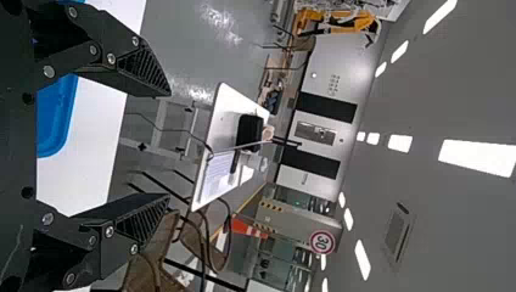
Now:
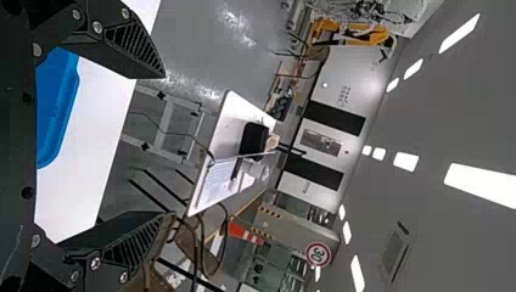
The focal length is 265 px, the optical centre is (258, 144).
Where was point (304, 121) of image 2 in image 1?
[297, 113]
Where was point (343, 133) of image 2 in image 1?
[336, 121]
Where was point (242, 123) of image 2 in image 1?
[237, 116]
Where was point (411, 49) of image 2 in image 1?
[396, 31]
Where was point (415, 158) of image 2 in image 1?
[409, 139]
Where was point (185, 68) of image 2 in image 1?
[174, 68]
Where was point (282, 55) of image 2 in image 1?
[270, 48]
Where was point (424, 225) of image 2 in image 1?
[423, 203]
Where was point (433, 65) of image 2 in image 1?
[419, 45]
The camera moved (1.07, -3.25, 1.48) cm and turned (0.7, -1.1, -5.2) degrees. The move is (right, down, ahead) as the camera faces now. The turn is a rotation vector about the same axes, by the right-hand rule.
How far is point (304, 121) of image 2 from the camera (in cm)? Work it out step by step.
Match in image 1: (297, 113)
Lens distortion: small
Corrected for the turn = (297, 113) rotated by (-0.7, 1.1, 5.2) degrees = (305, 120)
Disparity in x = 305 - 304 = 1 px, too small to triangulate
Depth ~ 963.3 cm
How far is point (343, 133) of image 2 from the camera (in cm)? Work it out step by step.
Match in image 1: (336, 121)
Lens distortion: small
Corrected for the turn = (336, 121) rotated by (-0.7, 1.1, 5.2) degrees = (343, 132)
Disparity in y = 132 - 133 = -1 px, too small to triangulate
Depth ~ 937.8 cm
